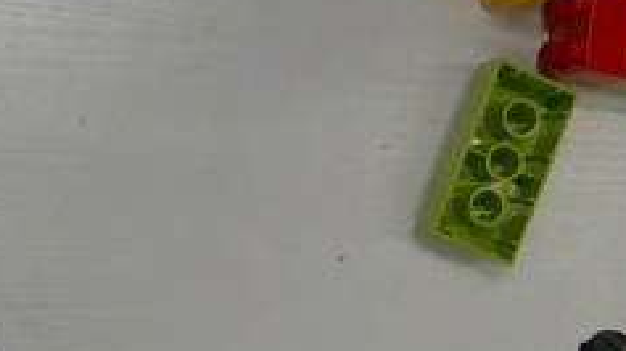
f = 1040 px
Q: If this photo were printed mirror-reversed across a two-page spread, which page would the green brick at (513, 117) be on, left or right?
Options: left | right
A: left
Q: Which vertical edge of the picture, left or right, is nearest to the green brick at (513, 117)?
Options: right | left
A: right
